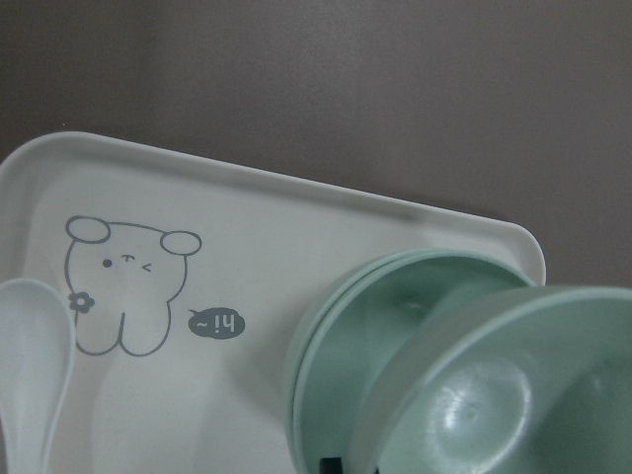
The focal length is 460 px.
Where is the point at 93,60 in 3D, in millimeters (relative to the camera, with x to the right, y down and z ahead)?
(-102, -82, 209)

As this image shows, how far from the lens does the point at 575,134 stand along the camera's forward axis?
12.60 inches

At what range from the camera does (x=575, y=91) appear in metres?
0.318

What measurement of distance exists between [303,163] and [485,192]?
0.124m

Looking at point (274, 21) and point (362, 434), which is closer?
point (362, 434)

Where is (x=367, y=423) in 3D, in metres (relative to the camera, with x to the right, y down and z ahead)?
(0.020, 0.070, 0.175)

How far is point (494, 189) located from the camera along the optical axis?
296 mm

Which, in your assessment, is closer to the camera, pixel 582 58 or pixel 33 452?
pixel 33 452

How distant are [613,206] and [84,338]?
1.170ft

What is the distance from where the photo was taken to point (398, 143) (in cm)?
26.9

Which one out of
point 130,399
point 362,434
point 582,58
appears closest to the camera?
point 362,434

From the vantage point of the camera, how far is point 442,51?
0.277m

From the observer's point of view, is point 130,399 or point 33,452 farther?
point 130,399

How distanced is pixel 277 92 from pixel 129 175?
86mm

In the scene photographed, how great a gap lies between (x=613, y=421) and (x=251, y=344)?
0.547 ft

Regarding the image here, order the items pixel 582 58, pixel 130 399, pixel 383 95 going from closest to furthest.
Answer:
1. pixel 130 399
2. pixel 383 95
3. pixel 582 58

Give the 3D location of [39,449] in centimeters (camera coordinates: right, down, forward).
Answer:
(-11.9, 9.0, 19.6)

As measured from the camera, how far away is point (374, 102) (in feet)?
0.860

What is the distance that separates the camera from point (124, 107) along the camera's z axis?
21.5 cm

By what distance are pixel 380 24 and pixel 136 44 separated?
0.133 m

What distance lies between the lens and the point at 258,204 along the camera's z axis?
0.239m

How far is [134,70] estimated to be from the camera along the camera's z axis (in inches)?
8.48

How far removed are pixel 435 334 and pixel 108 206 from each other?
15.9 cm
